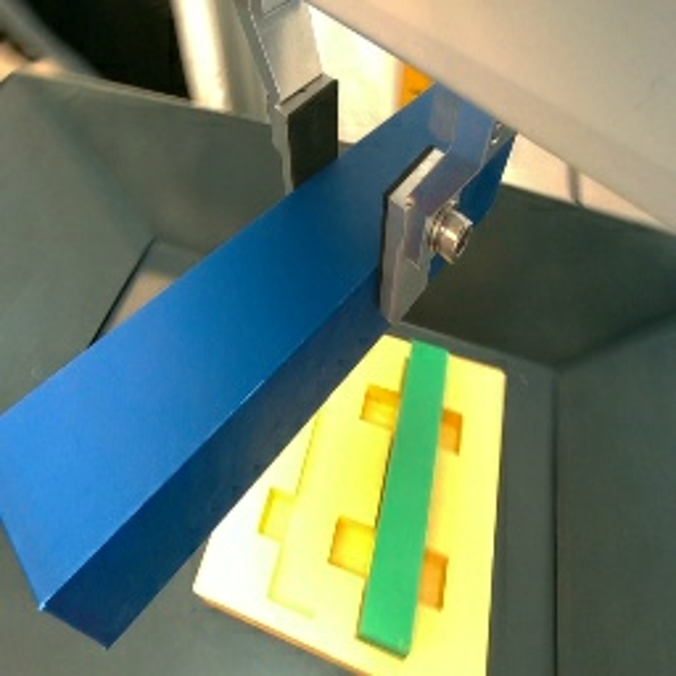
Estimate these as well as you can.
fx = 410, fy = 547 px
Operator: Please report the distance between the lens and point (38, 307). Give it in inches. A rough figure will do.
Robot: Close to 18 inches.
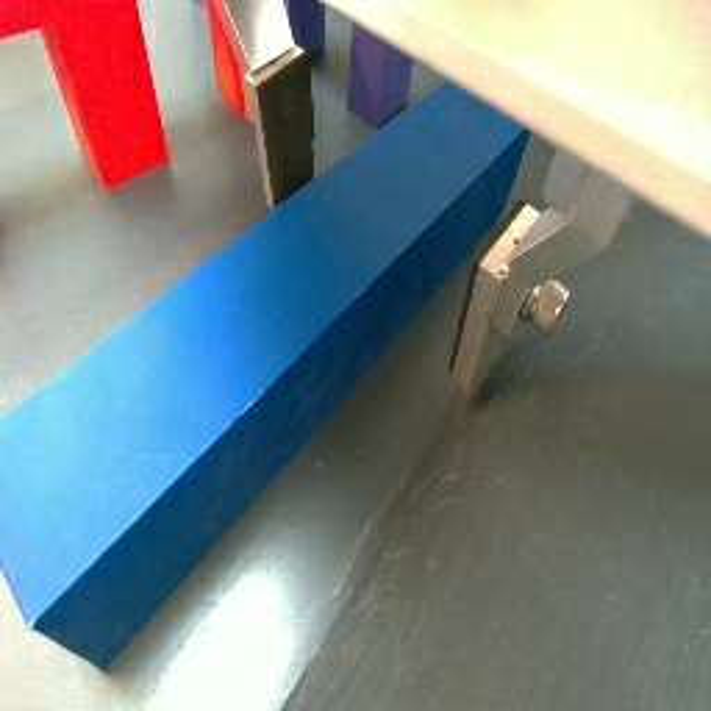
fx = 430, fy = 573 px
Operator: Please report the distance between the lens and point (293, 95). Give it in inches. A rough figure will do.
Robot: Close to 6 inches.
